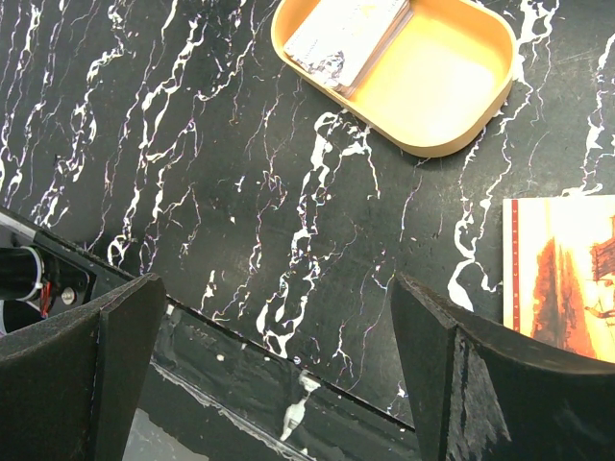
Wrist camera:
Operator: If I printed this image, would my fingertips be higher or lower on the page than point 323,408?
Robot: In the image, the fingertips appear higher than point 323,408.
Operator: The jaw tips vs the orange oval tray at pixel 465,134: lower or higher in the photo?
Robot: The jaw tips are lower in the photo.
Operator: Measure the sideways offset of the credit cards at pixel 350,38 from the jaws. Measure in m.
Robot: For the credit cards at pixel 350,38: 0.053 m right.
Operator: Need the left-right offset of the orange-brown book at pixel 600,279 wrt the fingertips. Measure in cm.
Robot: Estimate: 19.5 cm right.
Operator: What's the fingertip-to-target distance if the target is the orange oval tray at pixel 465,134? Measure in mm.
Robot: About 198 mm.
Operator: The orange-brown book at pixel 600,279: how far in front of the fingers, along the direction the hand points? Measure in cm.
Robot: Still 5.7 cm.
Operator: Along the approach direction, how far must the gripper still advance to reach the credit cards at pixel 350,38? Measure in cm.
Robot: Approximately 24.3 cm.
